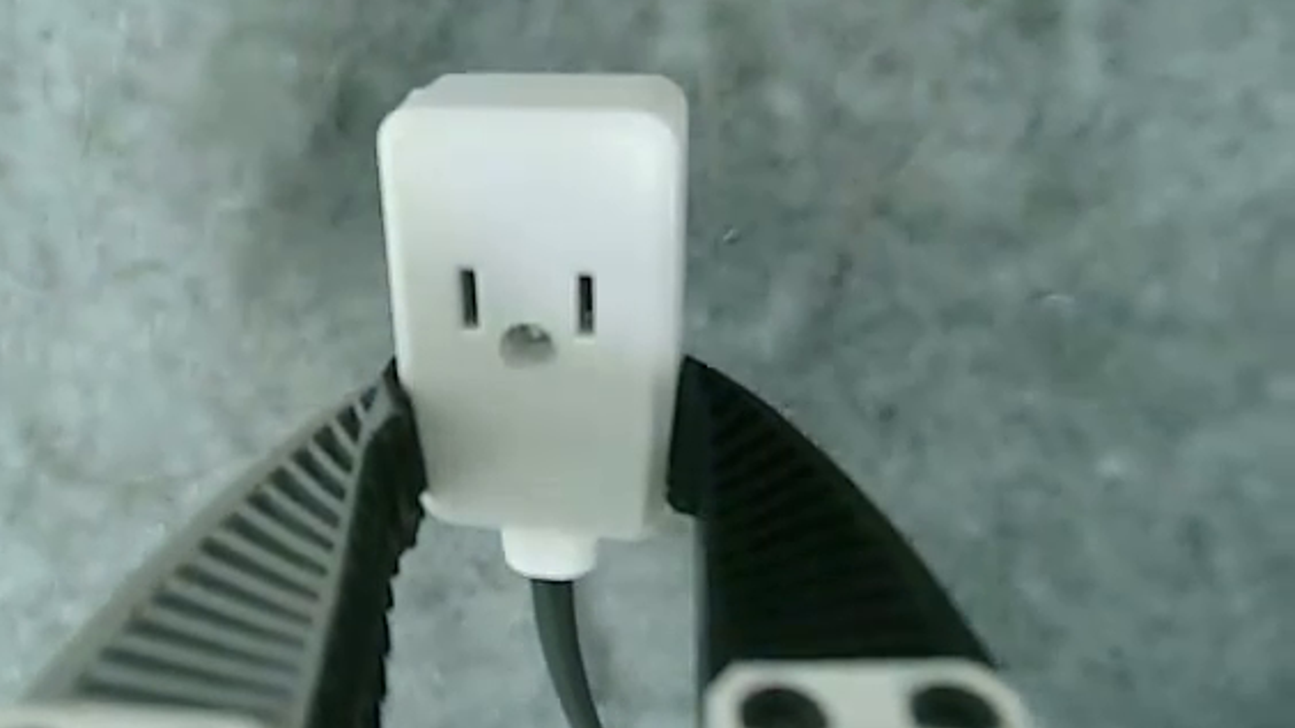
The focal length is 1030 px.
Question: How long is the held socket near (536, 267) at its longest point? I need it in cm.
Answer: I'd put the held socket near (536, 267) at 5.4 centimetres.

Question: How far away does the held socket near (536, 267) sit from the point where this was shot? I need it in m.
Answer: I'd estimate 0.110 metres.

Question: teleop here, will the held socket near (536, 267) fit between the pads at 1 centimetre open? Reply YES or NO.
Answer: NO

